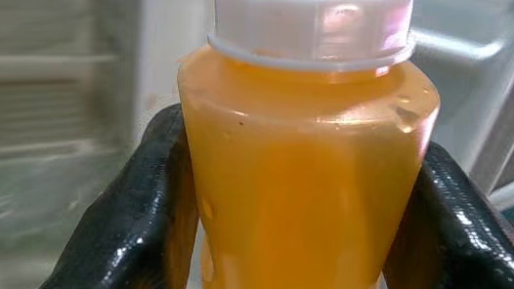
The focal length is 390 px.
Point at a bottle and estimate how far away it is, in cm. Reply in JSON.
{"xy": [310, 109], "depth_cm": 5.8}
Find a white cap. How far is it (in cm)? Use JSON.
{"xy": [312, 14], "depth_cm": 5.8}
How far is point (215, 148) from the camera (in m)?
0.064
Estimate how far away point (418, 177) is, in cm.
6.9
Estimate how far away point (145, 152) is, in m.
0.070
